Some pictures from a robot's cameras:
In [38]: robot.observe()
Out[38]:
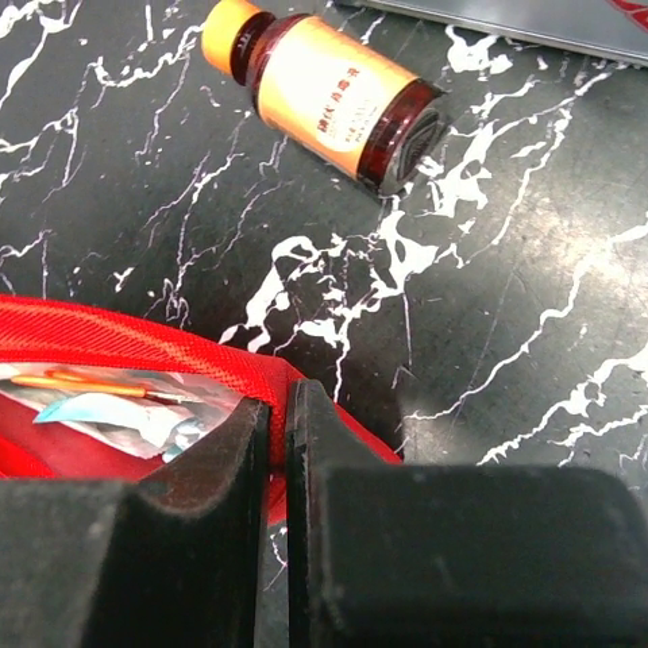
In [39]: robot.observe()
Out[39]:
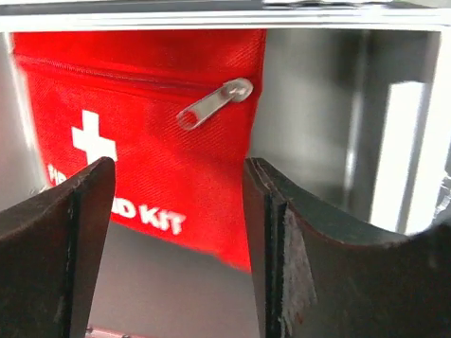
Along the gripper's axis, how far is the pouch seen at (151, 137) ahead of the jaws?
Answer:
The forward distance from the fingertips along the gripper's axis to the pouch seen at (151, 137) is 0.03 meters.
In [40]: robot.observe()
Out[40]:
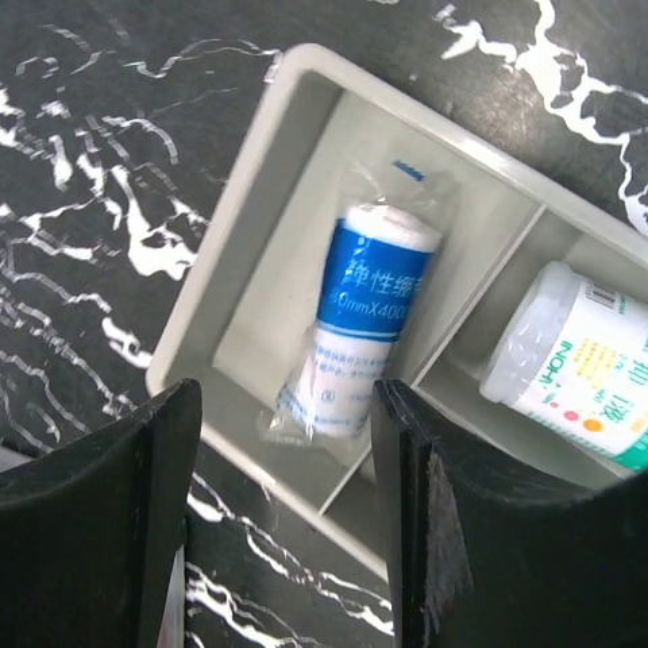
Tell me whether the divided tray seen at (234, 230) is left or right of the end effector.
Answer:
With respect to the fingers, the divided tray seen at (234, 230) is located on the left.
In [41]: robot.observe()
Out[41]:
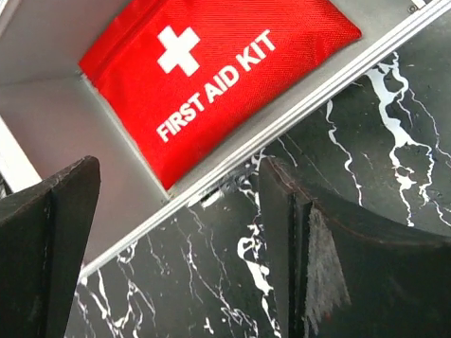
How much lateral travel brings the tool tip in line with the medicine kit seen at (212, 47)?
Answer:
The left-right offset of the medicine kit seen at (212, 47) with respect to the end effector is 0.02 meters right.
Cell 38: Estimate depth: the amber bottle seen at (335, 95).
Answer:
The z-distance from the camera to the amber bottle seen at (335, 95) is 0.19 meters.
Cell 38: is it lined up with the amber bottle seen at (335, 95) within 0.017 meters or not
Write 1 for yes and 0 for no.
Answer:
0
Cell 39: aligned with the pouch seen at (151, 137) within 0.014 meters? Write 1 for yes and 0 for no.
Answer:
0
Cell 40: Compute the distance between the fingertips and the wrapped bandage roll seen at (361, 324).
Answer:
From the end effector fingertips to the wrapped bandage roll seen at (361, 324) it is 0.04 meters.
